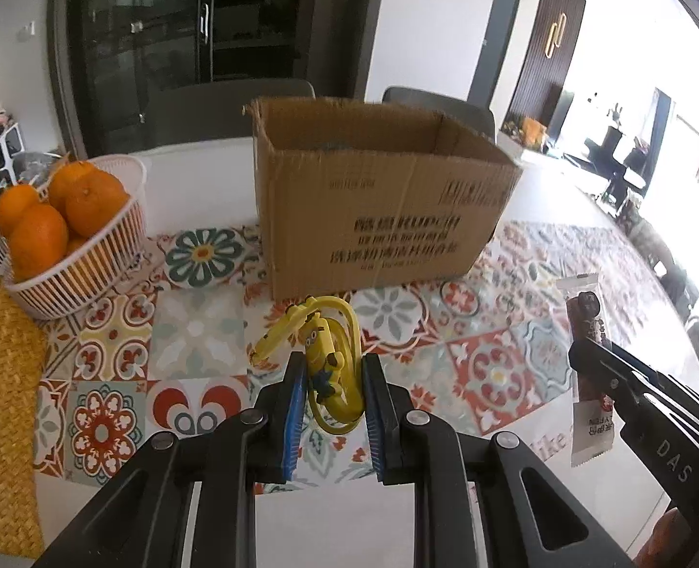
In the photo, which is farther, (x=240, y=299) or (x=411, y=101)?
(x=411, y=101)

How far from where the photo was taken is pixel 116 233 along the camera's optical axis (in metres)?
0.228

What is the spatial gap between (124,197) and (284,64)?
308.5cm

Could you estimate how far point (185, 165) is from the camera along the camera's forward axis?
432mm

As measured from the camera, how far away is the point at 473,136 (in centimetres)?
28.7

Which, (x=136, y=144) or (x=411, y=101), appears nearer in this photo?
(x=411, y=101)

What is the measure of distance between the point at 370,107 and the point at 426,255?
0.175 metres

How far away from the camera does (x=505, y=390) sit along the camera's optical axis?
252mm

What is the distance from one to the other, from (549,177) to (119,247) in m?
0.997

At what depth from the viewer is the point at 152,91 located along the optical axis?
0.968 meters

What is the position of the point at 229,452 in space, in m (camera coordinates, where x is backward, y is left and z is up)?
(-0.061, 0.029, -0.042)

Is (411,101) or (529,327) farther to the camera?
(411,101)

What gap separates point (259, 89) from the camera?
1.598 feet

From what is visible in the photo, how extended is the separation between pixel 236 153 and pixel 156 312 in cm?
34.8

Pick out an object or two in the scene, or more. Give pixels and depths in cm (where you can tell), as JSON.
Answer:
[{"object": "open cardboard box", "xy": [376, 214], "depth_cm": 22.5}, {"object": "white slatted basket", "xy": [81, 267], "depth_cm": 19.7}, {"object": "small yellow Minion toy", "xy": [325, 367], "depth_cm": 10.2}, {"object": "patterned tablecloth", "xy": [197, 330], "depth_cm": 24.4}, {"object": "woven straw mat", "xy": [8, 393]}]

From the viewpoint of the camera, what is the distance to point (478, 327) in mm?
297

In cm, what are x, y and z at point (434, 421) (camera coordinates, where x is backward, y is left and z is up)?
(-7.6, -2.4, -3.9)

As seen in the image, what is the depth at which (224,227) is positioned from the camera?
1.107 ft
